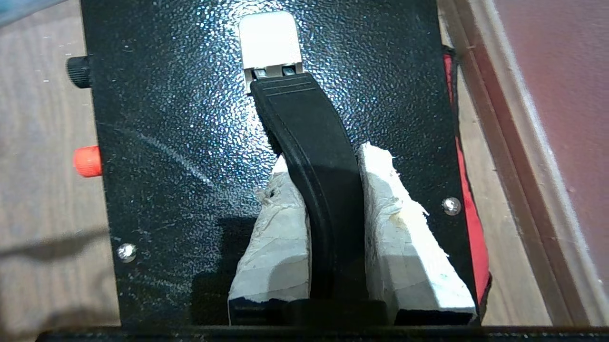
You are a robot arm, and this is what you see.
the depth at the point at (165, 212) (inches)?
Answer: Around 4.5 in.
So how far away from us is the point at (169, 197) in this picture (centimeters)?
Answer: I'd estimate 11.5 cm.
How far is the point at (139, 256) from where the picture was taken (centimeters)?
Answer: Estimated at 11.3 cm.
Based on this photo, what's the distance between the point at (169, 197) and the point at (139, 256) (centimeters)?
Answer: Looks like 2.4 cm.
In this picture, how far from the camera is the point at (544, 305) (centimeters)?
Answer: Its depth is about 36.9 cm.
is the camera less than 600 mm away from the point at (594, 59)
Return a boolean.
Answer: True
